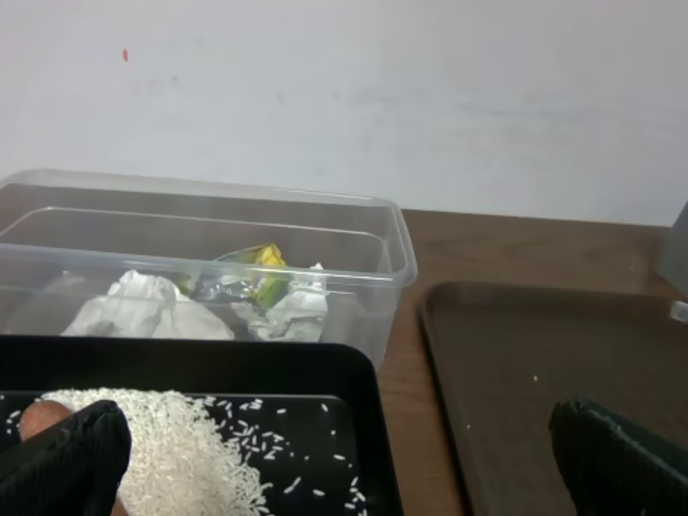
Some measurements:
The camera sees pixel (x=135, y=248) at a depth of 44 cm.
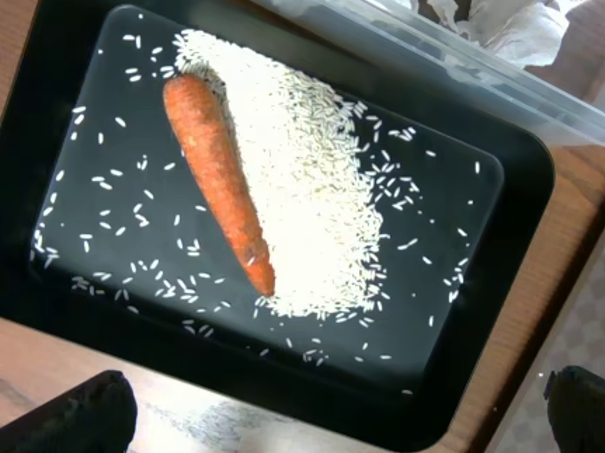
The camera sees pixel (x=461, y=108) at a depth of 25 cm.
